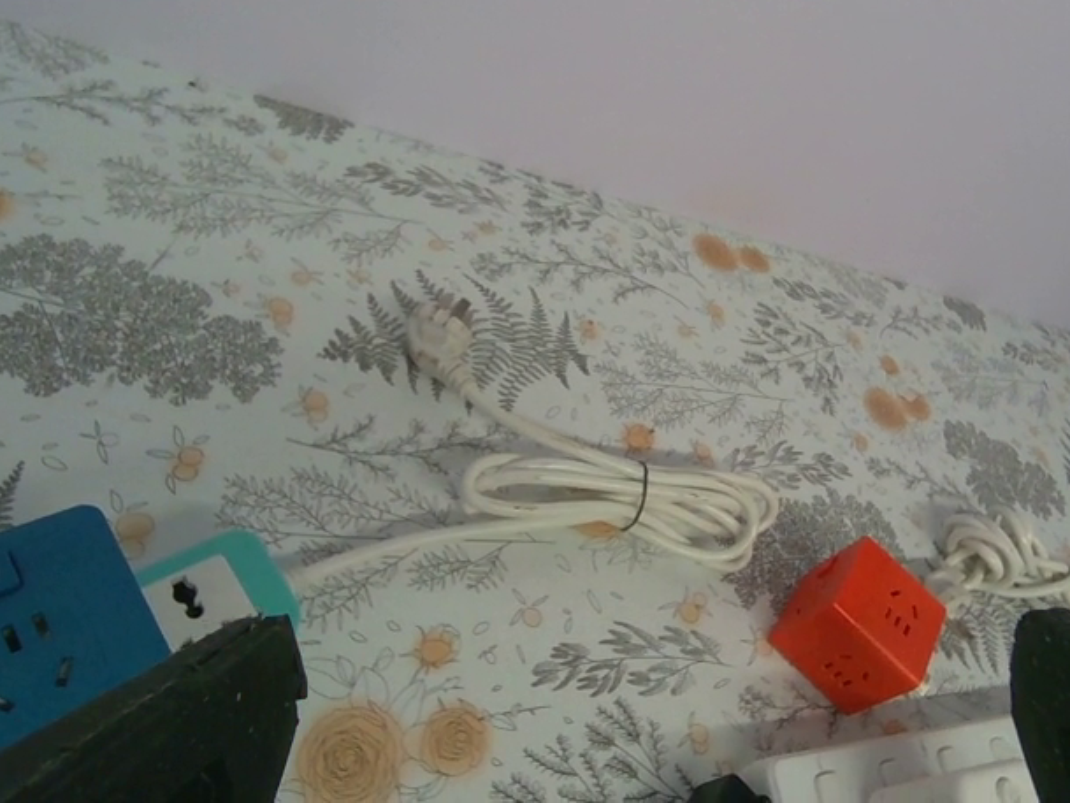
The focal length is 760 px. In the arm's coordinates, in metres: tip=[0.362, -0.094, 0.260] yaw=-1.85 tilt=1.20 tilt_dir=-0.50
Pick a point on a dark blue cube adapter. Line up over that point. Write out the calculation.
Dark blue cube adapter: pixel (25, 626)
Where the gripper would land: below the picture
Offset right in the picture ≈ -0.099 m
Offset up in the picture ≈ 0.042 m
Picture right, in the arm's axes = (cos(yaw), sin(yaw)) = (cos(-1.85), sin(-1.85)) = (-0.276, -0.961)
Picture up, in the arm's axes = (-sin(yaw), cos(yaw)) = (0.961, -0.276)
Move = offset right * picture right + offset up * picture up = -0.099 * (-0.276, -0.961) + 0.042 * (0.961, -0.276) = (0.068, 0.084) m
Goal = tip + move = (0.362, -0.094) + (0.068, 0.084) = (0.430, -0.010) m
Length of the move = sqrt(0.068^2 + 0.084^2) = 0.108 m
Lined up before the move (within 0.02 m)? 0.108 >= 0.02, so no
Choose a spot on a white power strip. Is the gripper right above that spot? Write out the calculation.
White power strip: pixel (847, 768)
Where the gripper would land: below the picture
Offset right in the picture ≈ 0.223 m
Offset up in the picture ≈ 0.056 m
Picture right, in the arm's axes = (cos(yaw), sin(yaw)) = (cos(-1.85), sin(-1.85)) = (-0.276, -0.961)
Picture up, in the arm's axes = (-sin(yaw), cos(yaw)) = (0.961, -0.276)
Move = offset right * picture right + offset up * picture up = 0.223 * (-0.276, -0.961) + 0.056 * (0.961, -0.276) = (-0.008, -0.230) m
Goal = tip + move = (0.362, -0.094) + (-0.008, -0.230) = (0.354, -0.324) m
Length of the move = sqrt((-0.008)^2 + (-0.230)^2) = 0.230 m
Lined up (within 0.02 m)? 0.230 >= 0.02, so no
